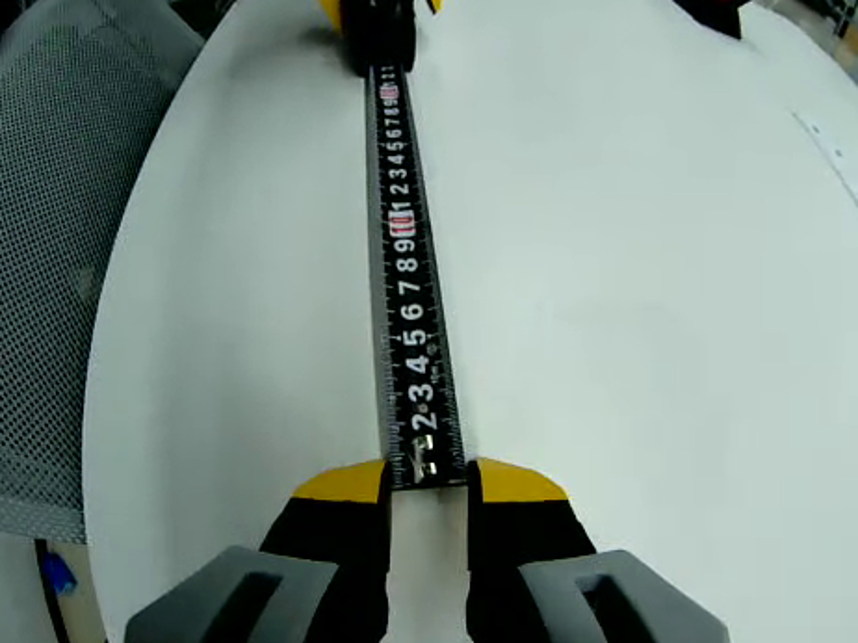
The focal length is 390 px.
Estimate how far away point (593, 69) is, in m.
0.24
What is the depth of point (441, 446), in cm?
12.0
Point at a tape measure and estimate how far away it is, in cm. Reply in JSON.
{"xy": [418, 407], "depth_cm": 13.0}
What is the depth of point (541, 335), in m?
0.15
